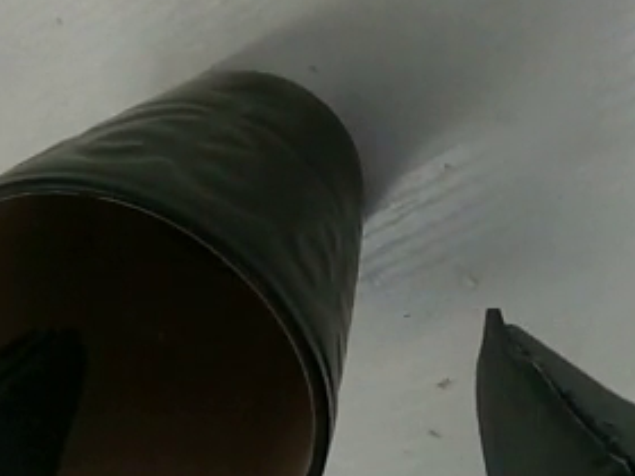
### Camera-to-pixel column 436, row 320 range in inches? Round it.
8 inches from the camera.

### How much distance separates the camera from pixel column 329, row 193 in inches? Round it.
Roughly 6 inches.

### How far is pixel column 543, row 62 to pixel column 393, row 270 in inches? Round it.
About 2 inches apart.

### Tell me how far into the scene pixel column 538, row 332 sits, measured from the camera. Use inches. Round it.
Estimated at 8 inches.

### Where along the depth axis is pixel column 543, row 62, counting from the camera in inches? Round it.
About 7 inches from the camera.

